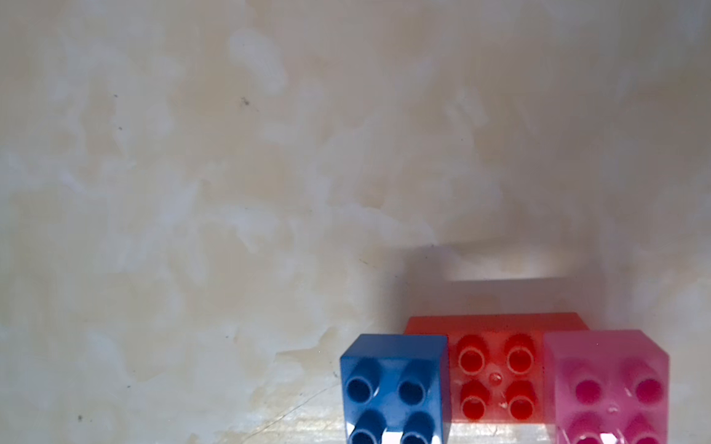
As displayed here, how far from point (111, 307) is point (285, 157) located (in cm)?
10.1

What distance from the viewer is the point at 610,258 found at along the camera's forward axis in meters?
0.14

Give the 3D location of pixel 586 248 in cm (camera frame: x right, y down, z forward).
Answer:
(8.6, 0.9, 14.1)

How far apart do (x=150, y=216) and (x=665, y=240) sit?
0.20 m

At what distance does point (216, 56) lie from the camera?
0.18 meters

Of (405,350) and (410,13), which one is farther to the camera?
(410,13)

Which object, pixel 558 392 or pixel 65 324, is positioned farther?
pixel 65 324

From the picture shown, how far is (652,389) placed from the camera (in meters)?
0.10

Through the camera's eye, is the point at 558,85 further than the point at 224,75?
No

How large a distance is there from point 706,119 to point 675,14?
1.37 inches

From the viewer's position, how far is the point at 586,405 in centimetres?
10.4

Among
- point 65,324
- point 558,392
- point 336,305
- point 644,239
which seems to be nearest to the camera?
point 558,392

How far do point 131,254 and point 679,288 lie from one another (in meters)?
0.22

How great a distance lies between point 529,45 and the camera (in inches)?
5.60

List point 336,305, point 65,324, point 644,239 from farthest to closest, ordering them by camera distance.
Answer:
1. point 65,324
2. point 336,305
3. point 644,239

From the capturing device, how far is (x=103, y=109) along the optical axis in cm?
19.1

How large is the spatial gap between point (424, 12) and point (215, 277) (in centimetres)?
12.7

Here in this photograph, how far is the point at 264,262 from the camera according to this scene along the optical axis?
0.582ft

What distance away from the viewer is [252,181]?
0.18 metres

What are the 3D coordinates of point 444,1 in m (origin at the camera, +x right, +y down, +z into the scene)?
(0.033, -0.072, 0.150)

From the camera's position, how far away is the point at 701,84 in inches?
4.99

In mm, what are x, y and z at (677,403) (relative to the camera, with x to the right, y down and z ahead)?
(123, 64, 135)

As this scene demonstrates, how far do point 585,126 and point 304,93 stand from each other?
105 millimetres
